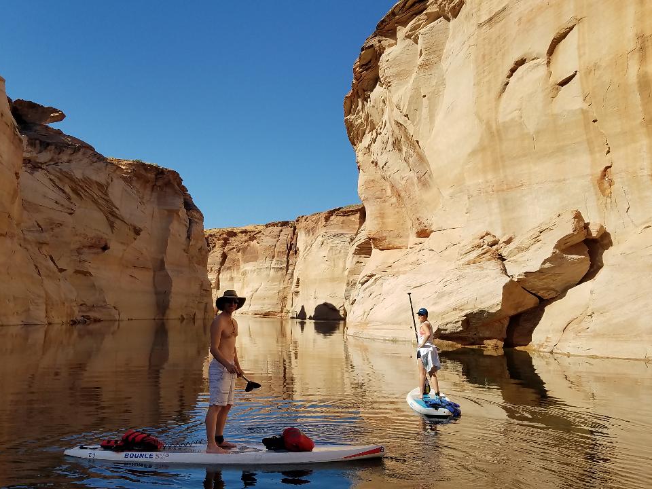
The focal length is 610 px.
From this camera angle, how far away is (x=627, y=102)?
15584 mm

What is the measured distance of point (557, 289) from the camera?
17281 mm

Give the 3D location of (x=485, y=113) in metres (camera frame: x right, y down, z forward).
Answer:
(5.42, -4.47, 20.51)

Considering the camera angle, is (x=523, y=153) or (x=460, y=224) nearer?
(x=523, y=153)

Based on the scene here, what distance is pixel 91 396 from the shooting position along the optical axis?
9.28 m

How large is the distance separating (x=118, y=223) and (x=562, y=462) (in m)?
36.9

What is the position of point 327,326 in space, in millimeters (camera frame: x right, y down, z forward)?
(90, 5723, 42727)

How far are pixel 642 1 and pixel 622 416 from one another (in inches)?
483

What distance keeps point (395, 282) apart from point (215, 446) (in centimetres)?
1963

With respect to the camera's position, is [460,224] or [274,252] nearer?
[460,224]

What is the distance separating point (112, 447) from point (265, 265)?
216ft

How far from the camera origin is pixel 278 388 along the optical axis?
1072cm

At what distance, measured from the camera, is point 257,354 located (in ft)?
58.5

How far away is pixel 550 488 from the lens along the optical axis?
4.68m

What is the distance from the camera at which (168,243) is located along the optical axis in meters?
44.1

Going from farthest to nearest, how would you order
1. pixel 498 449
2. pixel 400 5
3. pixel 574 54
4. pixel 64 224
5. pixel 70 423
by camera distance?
pixel 64 224, pixel 400 5, pixel 574 54, pixel 70 423, pixel 498 449

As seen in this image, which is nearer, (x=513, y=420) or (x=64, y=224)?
(x=513, y=420)

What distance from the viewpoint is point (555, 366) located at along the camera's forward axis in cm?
1325

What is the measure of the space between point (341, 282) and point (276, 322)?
7.53m

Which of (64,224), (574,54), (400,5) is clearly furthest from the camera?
(64,224)

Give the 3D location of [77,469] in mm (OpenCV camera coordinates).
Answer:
(-2131, 1931, 5336)

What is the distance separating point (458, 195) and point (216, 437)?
58.7 ft

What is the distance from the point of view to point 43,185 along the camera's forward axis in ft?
110
